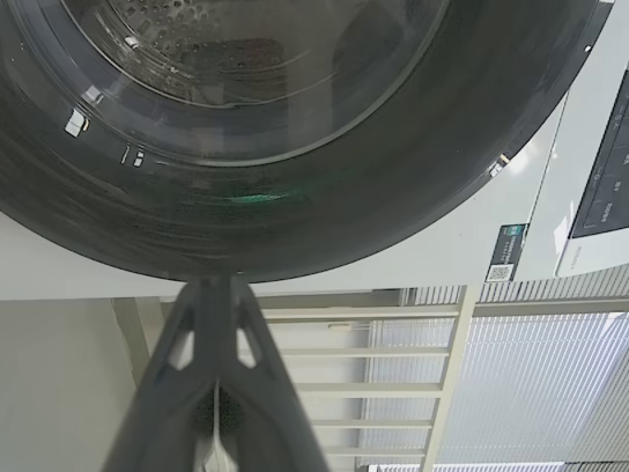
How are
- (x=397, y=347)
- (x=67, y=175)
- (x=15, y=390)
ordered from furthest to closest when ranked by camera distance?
(x=397, y=347) > (x=15, y=390) > (x=67, y=175)

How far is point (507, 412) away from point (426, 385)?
17.94 inches

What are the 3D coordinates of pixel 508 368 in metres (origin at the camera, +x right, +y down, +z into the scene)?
(0.680, 0.476, 2.123)

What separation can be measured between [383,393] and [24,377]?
1.28 metres

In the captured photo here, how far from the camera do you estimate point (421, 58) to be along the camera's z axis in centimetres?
42.1

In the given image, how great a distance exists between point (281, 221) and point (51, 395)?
98.1cm

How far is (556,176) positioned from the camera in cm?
51.7

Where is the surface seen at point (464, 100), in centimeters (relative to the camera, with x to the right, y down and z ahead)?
(10.5, -9.5, 42.3)

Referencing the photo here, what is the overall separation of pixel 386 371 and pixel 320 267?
5.369ft

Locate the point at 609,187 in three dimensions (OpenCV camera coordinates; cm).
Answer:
(25.6, -4.1, 53.8)

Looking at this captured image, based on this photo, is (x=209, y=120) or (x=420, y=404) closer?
(x=209, y=120)

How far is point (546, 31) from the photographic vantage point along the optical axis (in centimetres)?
38.4

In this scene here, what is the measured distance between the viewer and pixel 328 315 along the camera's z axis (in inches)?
75.46

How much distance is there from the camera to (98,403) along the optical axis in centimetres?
148.8

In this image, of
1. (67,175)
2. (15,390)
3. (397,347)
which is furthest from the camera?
(397,347)

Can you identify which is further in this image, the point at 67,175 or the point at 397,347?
the point at 397,347

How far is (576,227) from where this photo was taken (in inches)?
21.87

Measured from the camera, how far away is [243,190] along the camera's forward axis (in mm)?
458

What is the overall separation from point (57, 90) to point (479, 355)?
189.0 cm

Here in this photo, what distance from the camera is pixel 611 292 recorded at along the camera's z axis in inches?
77.26

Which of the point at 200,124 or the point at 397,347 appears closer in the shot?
the point at 200,124

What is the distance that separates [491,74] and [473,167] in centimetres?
6.7

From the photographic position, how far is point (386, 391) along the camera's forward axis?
2007mm
